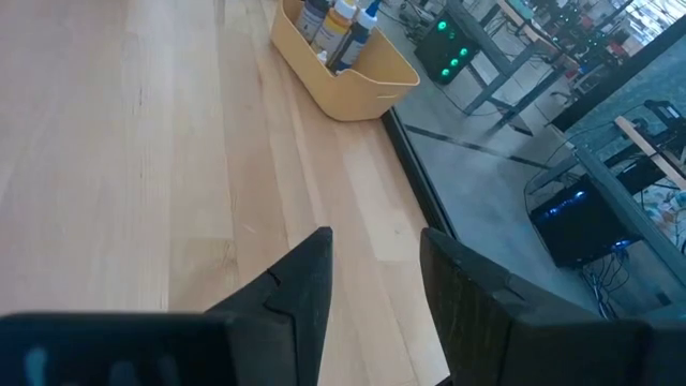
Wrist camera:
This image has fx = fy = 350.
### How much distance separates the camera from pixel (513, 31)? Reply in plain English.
Measured from the camera, pixel (513, 31) is 3.19 m away.

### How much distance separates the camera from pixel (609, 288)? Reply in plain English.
Measured from the camera, pixel (609, 288) is 2.51 m away.

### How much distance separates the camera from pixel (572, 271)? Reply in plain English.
Measured from the camera, pixel (572, 271) is 2.52 m away.

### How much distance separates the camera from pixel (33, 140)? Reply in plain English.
Measured from the camera, pixel (33, 140) is 0.24 m away.

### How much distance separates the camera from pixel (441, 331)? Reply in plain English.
Measured from the camera, pixel (441, 331) is 0.09 m away.

